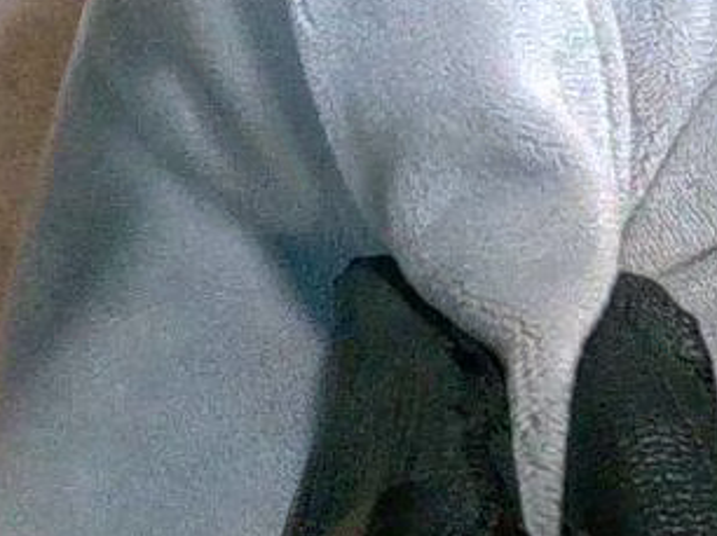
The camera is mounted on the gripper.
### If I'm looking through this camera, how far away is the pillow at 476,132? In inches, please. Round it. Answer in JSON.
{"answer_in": 3}

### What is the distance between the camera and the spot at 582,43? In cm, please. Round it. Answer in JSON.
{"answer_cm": 9}

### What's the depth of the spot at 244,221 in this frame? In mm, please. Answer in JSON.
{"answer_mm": 111}

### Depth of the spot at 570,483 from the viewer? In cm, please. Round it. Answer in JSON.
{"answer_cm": 6}

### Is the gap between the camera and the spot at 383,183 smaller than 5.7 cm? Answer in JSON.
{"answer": false}

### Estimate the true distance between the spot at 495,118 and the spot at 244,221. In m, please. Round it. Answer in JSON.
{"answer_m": 0.04}

